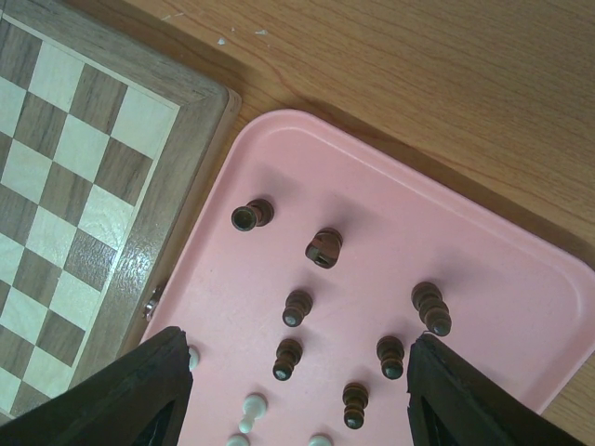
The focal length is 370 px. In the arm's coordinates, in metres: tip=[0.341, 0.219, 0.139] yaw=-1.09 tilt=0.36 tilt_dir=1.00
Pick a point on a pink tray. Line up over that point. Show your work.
Pink tray: at (519, 297)
Spot straight below the gripper: (336, 266)
Offset right in the picture ≈ 0.098 m
Offset up in the picture ≈ -0.022 m
Picture right, in the arm's axes = (cos(yaw), sin(yaw)) = (cos(-1.09), sin(-1.09)) = (0.462, -0.887)
Picture up, in the arm's axes = (-sin(yaw), cos(yaw)) = (0.887, 0.462)
Move = offset right · picture right + offset up · picture up = 0.098 · (0.462, -0.887) + (-0.022) · (0.887, 0.462) = (0.026, -0.097) m
Goal = tip + move = (0.341, 0.219) + (0.026, -0.097) = (0.367, 0.122) m
Distance to move = √(0.026² + (-0.097)²) = 0.100 m
Lined up already (within 0.02 m)? 0.100 ≥ 0.02, so no
